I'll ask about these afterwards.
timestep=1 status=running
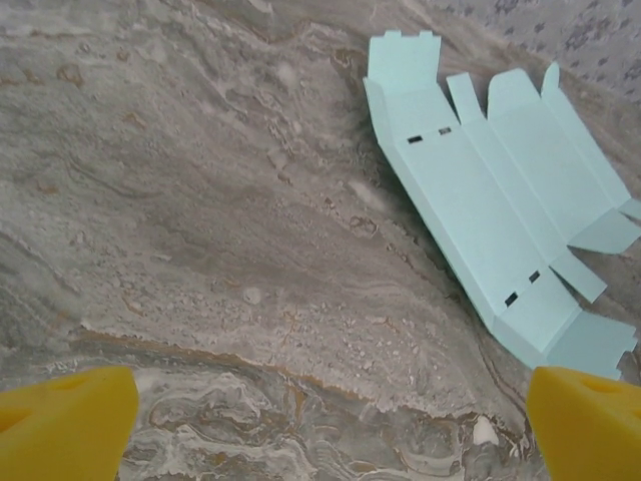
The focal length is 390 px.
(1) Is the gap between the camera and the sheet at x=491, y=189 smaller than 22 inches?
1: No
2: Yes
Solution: 2
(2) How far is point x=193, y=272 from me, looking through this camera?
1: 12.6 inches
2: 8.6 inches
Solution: 2
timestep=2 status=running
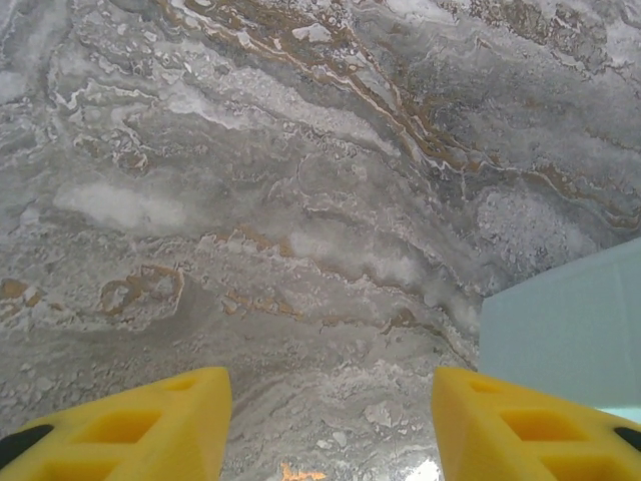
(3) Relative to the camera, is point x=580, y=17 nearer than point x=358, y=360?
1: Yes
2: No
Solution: 2
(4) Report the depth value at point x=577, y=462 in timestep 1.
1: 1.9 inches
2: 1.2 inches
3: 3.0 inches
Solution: 3
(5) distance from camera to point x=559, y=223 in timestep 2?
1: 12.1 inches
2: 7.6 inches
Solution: 2
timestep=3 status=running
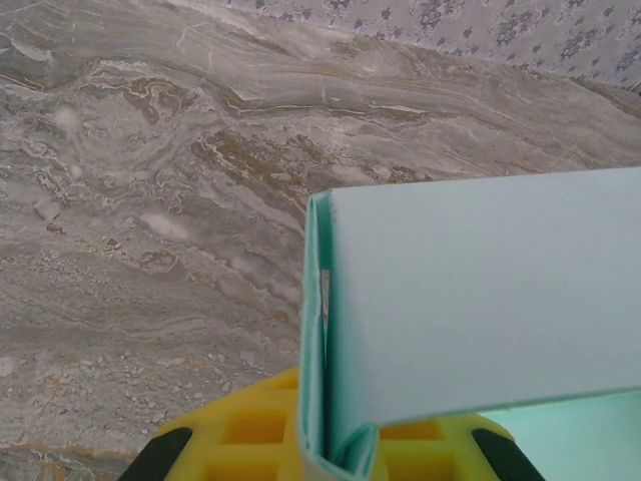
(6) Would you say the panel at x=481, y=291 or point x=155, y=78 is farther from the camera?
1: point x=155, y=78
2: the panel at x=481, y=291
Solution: 1
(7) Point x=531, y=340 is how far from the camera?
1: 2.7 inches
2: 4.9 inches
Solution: 1
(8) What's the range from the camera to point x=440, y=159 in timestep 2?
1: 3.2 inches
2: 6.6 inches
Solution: 2
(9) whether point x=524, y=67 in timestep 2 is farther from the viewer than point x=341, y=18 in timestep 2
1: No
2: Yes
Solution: 2
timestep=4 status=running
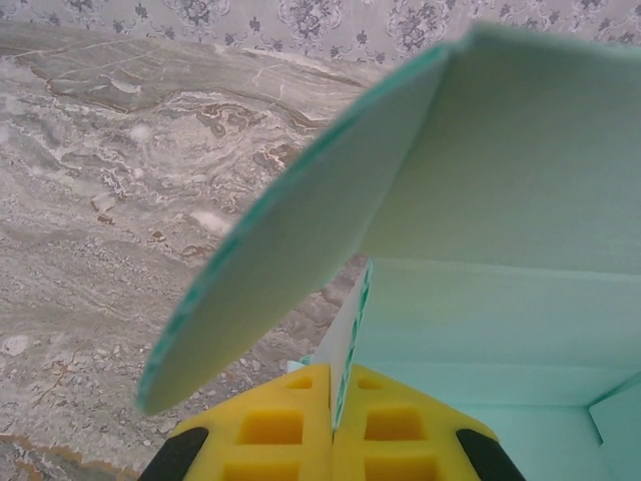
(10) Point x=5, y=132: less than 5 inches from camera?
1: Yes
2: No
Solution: 2
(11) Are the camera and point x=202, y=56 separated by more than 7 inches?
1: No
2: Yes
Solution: 2
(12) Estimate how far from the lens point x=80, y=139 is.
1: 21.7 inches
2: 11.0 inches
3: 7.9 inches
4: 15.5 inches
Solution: 2
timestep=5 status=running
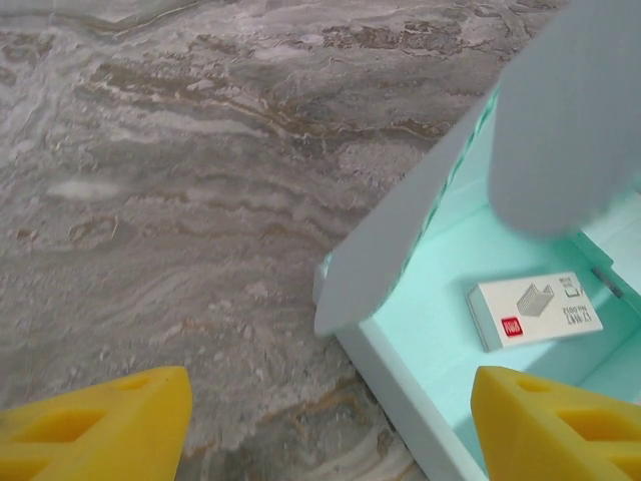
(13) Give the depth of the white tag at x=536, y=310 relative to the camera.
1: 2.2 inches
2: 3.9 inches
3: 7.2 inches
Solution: 3
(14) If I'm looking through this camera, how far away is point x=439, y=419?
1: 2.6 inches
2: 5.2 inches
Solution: 2
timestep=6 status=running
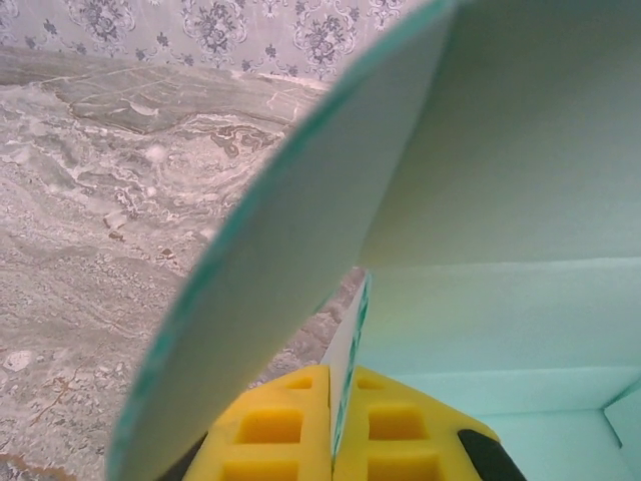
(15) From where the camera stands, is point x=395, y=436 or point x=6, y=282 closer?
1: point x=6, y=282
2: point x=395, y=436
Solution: 2
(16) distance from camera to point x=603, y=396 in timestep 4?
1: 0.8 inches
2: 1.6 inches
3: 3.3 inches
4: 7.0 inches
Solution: 4
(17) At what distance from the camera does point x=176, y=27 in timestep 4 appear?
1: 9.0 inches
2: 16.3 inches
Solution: 2
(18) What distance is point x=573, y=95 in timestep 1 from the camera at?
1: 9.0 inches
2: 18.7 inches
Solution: 2
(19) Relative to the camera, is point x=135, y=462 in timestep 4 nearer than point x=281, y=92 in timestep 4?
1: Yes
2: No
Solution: 1
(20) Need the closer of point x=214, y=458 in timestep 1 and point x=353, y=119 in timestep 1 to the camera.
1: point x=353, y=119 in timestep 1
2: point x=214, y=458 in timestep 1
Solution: 2
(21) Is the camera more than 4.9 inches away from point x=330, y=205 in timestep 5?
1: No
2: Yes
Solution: 2
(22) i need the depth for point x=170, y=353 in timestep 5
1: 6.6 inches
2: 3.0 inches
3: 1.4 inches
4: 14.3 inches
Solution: 1
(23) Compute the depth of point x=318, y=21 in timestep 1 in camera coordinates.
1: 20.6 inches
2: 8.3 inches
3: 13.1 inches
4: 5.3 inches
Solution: 3
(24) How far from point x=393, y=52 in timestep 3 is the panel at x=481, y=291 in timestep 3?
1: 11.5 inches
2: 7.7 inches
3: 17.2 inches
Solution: 3
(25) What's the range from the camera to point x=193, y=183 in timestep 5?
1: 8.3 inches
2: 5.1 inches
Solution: 1
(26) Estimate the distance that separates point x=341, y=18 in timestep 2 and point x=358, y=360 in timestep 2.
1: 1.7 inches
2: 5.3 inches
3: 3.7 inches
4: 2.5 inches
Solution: 2
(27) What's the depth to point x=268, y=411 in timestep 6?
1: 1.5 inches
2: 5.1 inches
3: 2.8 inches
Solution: 3
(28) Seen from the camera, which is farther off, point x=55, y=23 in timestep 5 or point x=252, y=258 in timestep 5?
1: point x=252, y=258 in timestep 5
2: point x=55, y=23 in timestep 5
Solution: 2
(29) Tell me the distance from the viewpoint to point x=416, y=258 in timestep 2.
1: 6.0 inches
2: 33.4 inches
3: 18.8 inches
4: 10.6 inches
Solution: 1
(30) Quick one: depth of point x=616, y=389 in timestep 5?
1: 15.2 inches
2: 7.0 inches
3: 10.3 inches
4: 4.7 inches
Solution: 2
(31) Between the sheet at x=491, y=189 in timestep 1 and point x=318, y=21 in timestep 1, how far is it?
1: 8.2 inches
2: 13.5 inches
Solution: 1
